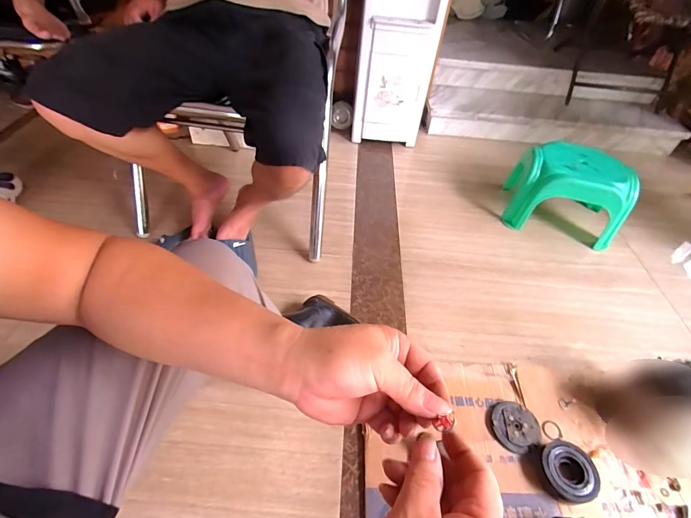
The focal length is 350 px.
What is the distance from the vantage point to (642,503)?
2.254ft

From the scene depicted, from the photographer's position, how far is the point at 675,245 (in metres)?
1.34

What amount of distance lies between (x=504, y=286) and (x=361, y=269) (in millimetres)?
440

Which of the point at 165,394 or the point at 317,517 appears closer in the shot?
the point at 165,394

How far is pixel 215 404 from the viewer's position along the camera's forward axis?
76.3cm

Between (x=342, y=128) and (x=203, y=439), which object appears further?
(x=342, y=128)

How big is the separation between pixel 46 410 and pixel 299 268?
754 millimetres

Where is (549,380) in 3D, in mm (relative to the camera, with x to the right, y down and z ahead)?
(493, 294, 854)

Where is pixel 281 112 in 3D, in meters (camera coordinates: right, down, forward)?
(-0.127, -0.289, 0.697)

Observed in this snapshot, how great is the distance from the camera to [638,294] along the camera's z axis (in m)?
1.10

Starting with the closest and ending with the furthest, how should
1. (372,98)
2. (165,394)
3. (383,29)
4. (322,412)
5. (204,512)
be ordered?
1. (322,412)
2. (165,394)
3. (204,512)
4. (383,29)
5. (372,98)

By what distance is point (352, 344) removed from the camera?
0.828 feet

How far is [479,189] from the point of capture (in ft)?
4.76

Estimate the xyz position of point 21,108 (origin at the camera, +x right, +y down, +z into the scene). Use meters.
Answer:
(-1.443, -0.670, 1.576)

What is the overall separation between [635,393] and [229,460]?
0.86 m

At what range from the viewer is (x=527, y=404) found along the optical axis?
2.614 feet

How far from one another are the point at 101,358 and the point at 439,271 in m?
0.91

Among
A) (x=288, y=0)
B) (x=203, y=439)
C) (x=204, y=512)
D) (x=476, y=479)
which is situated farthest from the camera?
(x=288, y=0)

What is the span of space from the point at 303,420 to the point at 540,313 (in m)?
0.72

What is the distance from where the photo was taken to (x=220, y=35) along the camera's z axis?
796mm

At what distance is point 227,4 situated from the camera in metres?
0.76

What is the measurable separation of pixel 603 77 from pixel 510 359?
6.357 feet
